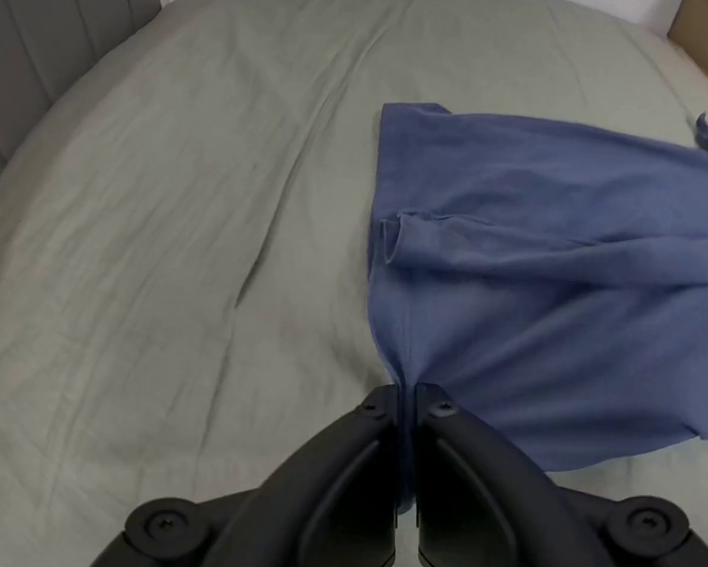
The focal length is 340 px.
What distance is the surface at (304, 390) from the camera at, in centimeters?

About 17.9cm.

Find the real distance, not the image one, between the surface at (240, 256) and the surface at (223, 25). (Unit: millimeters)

About 493mm.

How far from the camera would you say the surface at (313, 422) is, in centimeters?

About 17.1cm.

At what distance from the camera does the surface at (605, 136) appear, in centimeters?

About 24.0cm.

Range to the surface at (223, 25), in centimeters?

About 44.3cm.

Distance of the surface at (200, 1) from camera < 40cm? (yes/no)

No.

